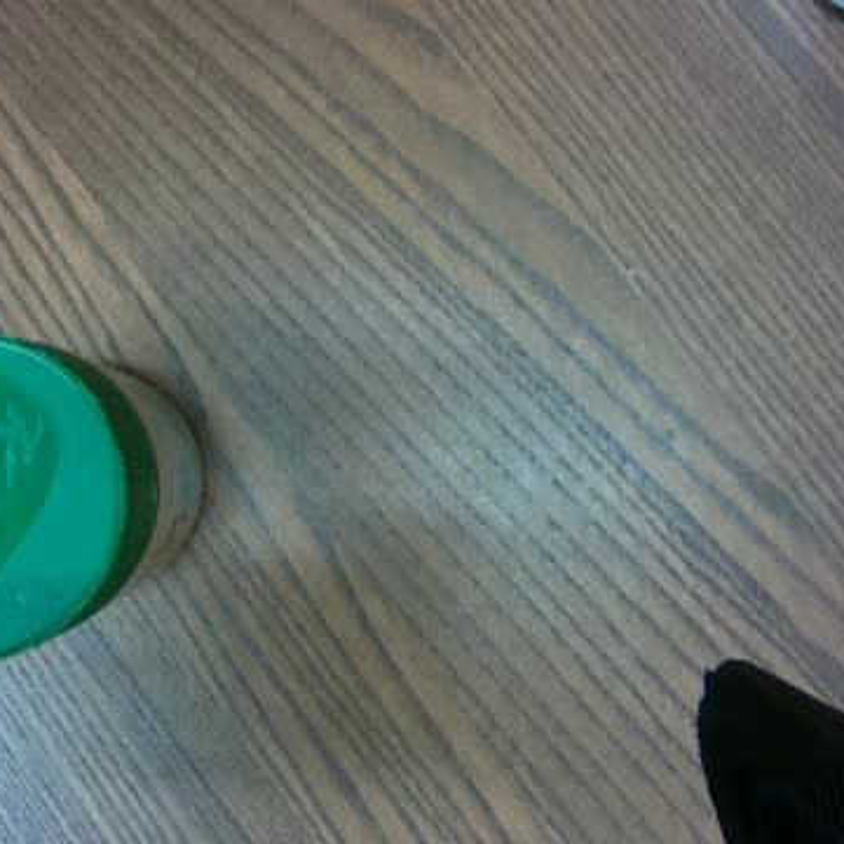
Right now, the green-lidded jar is 0.086 m from the gripper tips.
